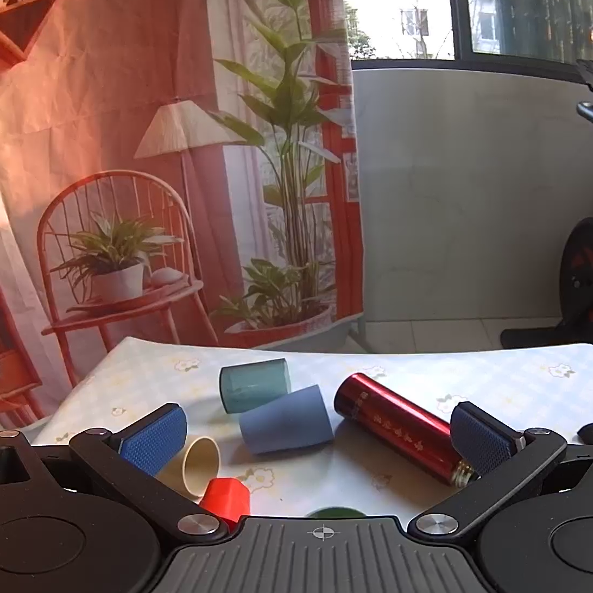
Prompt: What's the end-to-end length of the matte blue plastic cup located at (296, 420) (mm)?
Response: 107 millimetres

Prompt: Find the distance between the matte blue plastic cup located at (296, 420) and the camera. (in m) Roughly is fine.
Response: 0.46 metres

